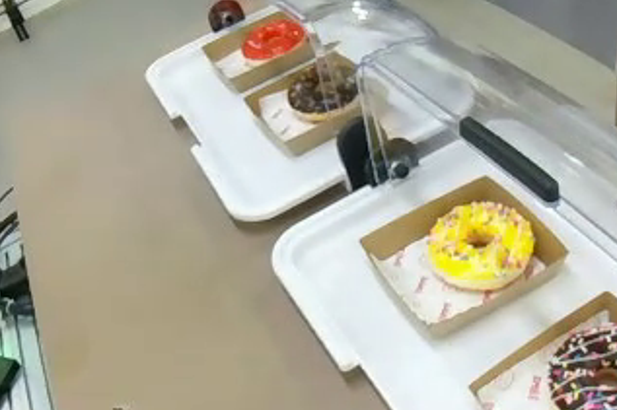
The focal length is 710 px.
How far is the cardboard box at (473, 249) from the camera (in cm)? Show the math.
Real size ≈ 14.6 cm
Edge pixels: (394, 293), (536, 215)
Size in the image = √((536 − 394)² + (293 − 215)²) = 162 px
Distance from the camera = focal length × real size ÷ size in the image = 710 × 14.6 ÷ 162 = 64.0 cm
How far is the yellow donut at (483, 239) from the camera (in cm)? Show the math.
Real size ≈ 9.2 cm
Edge pixels: (429, 246), (534, 246)
Size in the image = 534 − 429 = 105 px
Distance from the camera = focal length × real size ÷ size in the image = 710 × 9.2 ÷ 105 = 62.2 cm
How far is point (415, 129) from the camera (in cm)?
75.6
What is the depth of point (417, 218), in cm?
65.3
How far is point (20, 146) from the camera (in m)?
1.041
